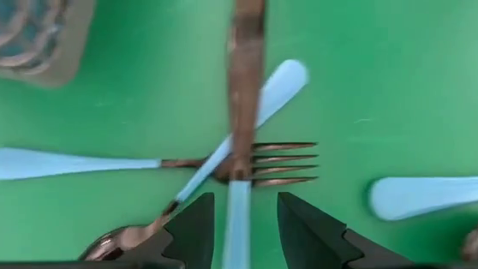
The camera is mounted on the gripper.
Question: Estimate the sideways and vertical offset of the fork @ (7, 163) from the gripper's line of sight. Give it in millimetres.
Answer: It needs 126 millimeters left and 2 millimeters up.

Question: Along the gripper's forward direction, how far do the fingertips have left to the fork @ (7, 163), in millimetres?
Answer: About 39 millimeters, forward only.

